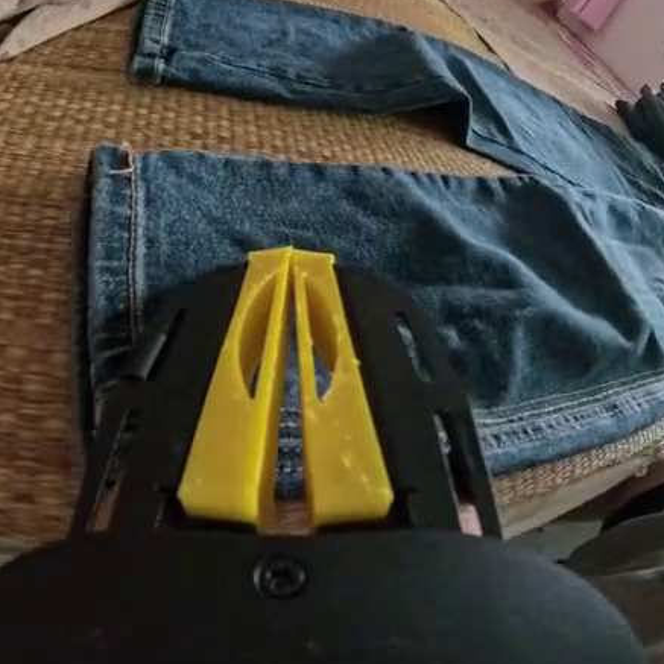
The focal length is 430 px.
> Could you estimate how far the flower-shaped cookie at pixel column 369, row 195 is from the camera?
I don't see a flower-shaped cookie.
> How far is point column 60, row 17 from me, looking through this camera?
278 mm
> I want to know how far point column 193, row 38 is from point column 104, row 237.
262 mm
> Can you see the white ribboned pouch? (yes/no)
no
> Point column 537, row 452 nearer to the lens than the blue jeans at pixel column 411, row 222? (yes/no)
yes
